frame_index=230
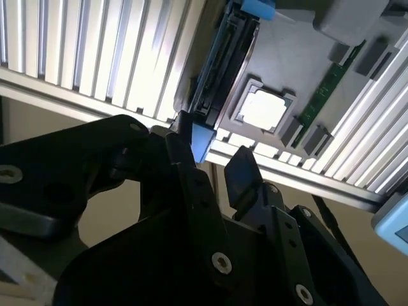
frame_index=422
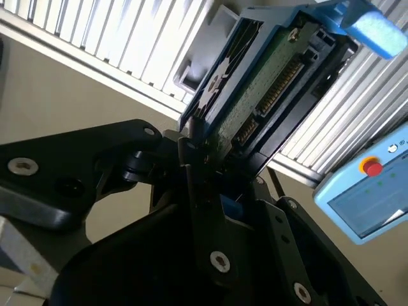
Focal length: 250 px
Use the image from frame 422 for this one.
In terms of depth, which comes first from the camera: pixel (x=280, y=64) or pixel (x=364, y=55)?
Pixel (x=280, y=64).

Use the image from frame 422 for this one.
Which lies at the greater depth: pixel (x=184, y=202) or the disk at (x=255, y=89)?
The disk at (x=255, y=89).

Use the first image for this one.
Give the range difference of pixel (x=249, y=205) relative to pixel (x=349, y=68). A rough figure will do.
-15 centimeters.

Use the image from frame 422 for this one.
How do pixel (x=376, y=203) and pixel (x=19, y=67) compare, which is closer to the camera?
Pixel (x=376, y=203).

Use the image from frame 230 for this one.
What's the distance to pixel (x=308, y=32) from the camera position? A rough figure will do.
27 centimeters.

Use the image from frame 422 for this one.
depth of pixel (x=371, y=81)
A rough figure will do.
43 centimeters.

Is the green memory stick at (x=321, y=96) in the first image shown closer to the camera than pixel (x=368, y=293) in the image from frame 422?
No.

